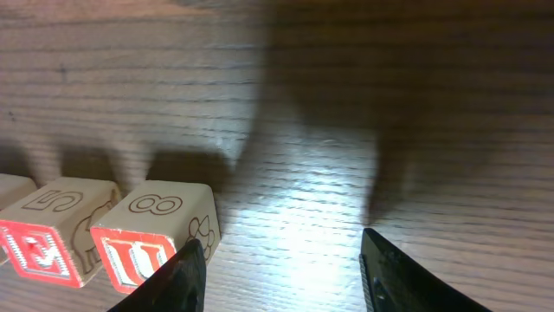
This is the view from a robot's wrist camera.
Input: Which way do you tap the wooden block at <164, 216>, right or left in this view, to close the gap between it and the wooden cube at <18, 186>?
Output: Left
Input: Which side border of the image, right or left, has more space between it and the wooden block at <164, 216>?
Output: Right
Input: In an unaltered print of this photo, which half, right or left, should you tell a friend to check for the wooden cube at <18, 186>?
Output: Left
